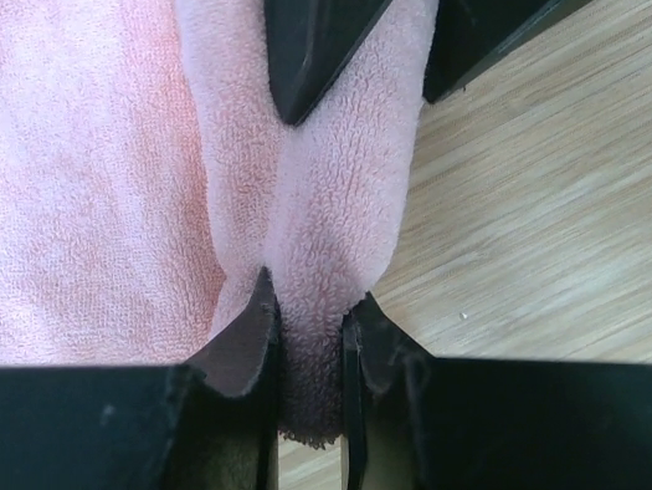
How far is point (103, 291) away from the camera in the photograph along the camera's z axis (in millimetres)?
172

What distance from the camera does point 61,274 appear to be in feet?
0.568

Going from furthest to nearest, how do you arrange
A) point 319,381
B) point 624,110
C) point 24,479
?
point 624,110
point 319,381
point 24,479

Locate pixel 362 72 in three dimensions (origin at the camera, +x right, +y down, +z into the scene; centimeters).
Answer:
(0.9, -4.2, 11.8)

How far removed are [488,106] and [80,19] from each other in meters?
0.140

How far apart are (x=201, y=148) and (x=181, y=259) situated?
1.49 inches

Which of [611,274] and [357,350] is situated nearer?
[357,350]

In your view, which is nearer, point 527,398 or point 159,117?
point 527,398

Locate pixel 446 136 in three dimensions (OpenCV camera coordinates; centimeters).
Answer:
(4.1, -3.7, 16.6)

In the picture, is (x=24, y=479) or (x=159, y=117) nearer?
(x=24, y=479)

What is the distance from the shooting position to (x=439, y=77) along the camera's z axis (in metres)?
0.143

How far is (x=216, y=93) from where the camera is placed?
14.1 cm

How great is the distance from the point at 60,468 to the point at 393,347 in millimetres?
67

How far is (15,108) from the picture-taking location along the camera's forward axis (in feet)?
0.553

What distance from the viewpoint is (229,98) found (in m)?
0.139

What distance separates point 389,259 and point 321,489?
113mm

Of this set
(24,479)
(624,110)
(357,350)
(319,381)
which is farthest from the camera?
(624,110)

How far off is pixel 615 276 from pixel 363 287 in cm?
10.5

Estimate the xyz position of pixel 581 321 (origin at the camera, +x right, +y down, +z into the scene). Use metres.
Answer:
(0.091, 0.027, 0.172)

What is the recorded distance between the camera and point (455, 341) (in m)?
0.177

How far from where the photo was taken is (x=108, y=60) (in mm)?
160

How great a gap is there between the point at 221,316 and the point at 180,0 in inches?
3.85

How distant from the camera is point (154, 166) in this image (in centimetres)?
16.4
